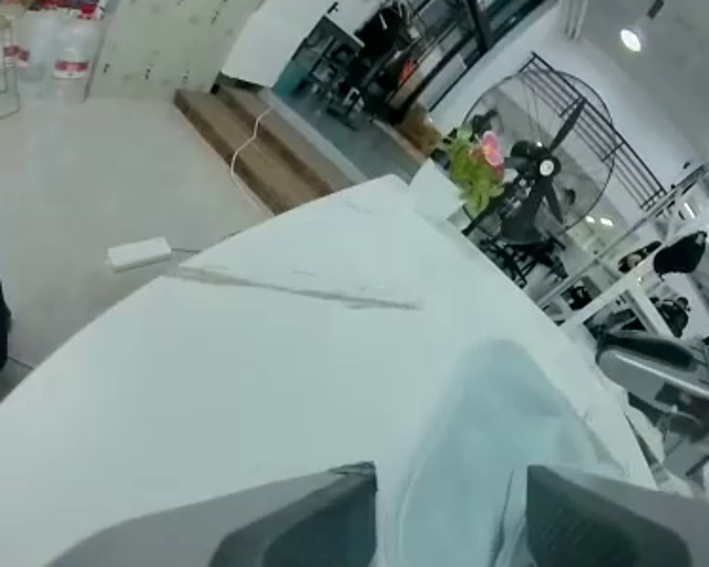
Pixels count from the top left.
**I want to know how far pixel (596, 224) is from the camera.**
Looking through the camera, pixel (596, 224) is about 4.781 m away.

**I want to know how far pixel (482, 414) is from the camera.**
Looking through the camera, pixel (482, 414) is about 0.165 m away.

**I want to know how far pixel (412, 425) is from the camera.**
Looking through the camera, pixel (412, 425) is about 0.137 m away.

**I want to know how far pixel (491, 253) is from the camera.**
Looking through the camera, pixel (491, 253) is about 2.591 m away.

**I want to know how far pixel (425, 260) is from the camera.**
Looking through the camera, pixel (425, 260) is about 0.312 m away.

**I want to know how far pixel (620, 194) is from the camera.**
Looking through the camera, pixel (620, 194) is about 4.572 m away.

